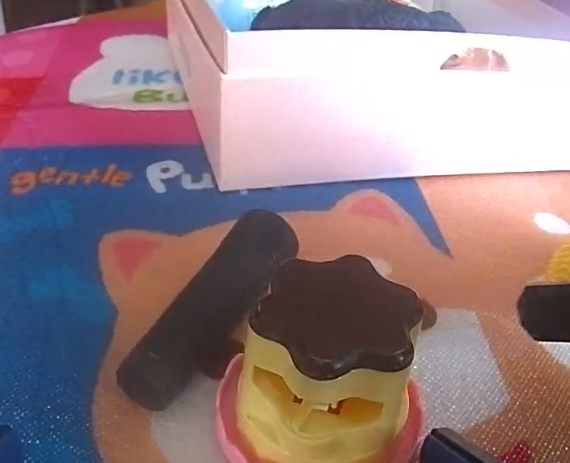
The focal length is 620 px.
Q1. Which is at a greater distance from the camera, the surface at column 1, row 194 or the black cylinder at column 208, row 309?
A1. The surface at column 1, row 194.

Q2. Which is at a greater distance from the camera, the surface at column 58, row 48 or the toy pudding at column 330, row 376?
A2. The surface at column 58, row 48.

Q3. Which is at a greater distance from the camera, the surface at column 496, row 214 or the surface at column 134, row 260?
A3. The surface at column 496, row 214.

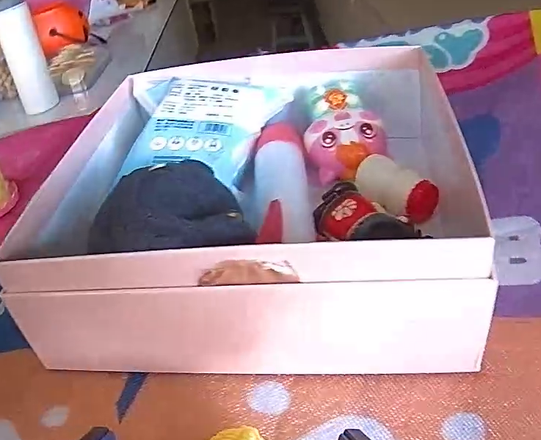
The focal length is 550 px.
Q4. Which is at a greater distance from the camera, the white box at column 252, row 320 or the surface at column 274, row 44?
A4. The surface at column 274, row 44.

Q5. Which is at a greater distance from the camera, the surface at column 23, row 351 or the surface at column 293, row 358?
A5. The surface at column 23, row 351.

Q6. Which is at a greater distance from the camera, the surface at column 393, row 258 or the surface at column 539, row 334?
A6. The surface at column 539, row 334.

